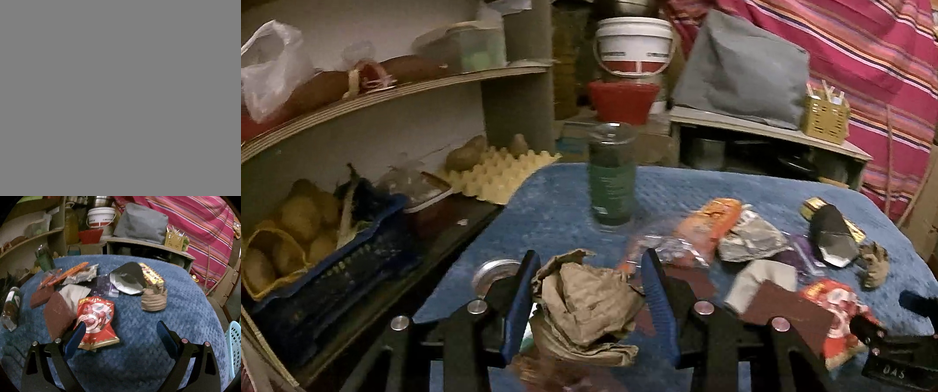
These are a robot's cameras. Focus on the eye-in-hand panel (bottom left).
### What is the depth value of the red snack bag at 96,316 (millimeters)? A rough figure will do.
143 mm

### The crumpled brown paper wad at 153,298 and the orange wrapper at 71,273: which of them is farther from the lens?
The orange wrapper

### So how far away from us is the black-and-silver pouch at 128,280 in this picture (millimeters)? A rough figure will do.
189 mm

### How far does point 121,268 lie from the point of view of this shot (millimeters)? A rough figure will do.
196 mm

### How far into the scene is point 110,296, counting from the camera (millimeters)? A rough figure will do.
202 mm

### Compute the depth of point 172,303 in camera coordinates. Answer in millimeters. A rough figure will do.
193 mm

